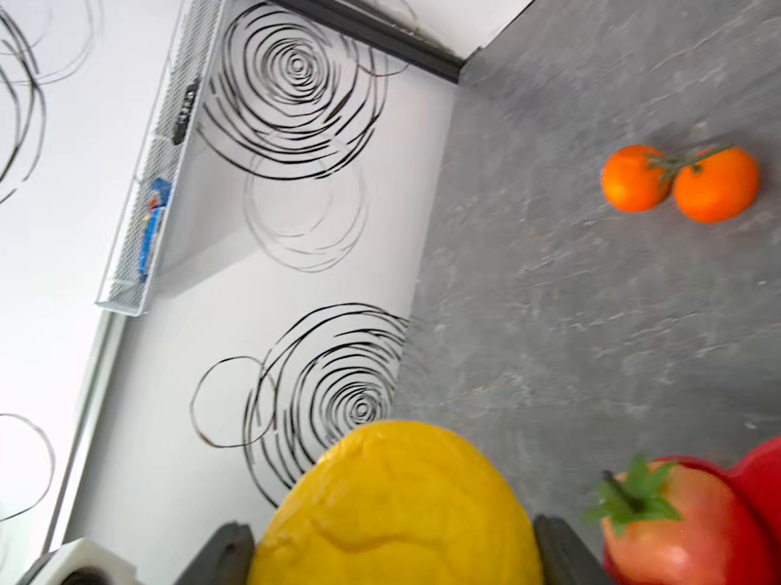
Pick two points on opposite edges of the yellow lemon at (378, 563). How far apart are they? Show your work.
True span ≈ 4.8 cm
Opposite edges: (252, 563), (540, 563)
Span in pixels = 540 − 252 = 288 px
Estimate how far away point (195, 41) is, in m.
0.66
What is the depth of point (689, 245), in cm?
31.7
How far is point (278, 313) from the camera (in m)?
0.73
